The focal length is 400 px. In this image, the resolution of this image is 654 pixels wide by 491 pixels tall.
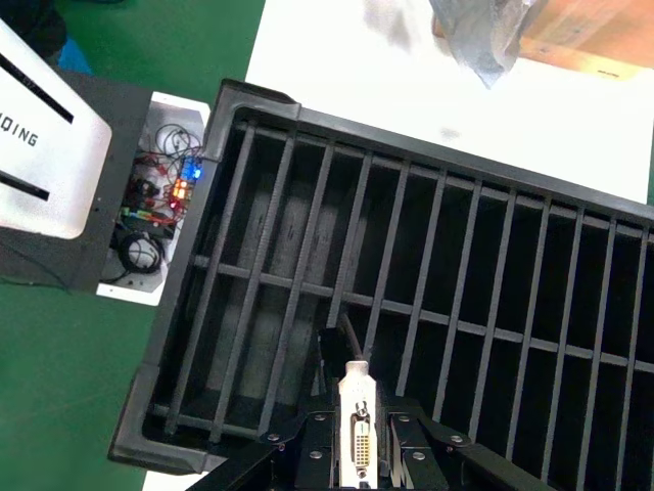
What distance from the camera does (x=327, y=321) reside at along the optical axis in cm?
37.7

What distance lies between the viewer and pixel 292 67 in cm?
54.5

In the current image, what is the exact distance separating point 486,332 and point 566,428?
5.52 inches

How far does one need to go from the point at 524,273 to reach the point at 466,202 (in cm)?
9.8

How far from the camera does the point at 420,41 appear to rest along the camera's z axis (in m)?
0.571

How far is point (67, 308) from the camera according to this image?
3.968ft

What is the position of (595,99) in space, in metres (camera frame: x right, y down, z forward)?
(0.397, -0.221, 0.591)

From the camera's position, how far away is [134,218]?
99.1 cm

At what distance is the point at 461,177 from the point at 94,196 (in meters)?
0.864

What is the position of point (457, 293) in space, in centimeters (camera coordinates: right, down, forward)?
(12.7, 4.5, 39.7)

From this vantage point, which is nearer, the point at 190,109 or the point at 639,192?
the point at 639,192

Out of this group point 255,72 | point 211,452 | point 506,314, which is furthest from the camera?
point 255,72

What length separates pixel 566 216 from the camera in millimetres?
420

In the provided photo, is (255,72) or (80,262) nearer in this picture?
(255,72)

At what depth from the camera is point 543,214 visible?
41.6 centimetres

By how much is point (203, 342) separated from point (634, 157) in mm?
647

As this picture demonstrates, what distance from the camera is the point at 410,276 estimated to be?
42.1 cm

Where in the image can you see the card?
(356, 408)
